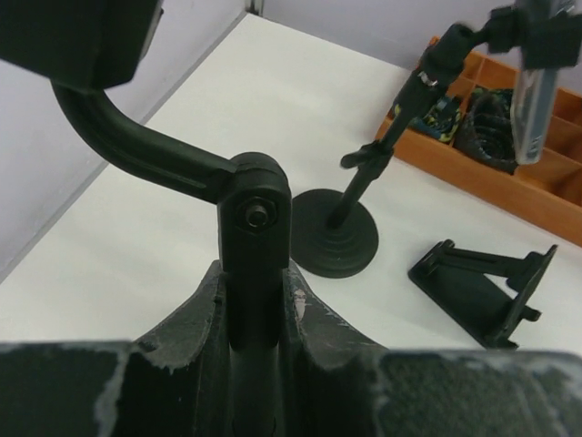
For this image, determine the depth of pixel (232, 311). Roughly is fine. ~109 millimeters
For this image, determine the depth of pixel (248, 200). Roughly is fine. ~96 millimeters
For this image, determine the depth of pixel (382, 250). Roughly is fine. ~455 millimeters
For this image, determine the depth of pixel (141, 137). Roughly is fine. ~87 millimeters
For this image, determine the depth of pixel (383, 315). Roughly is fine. ~410 millimeters
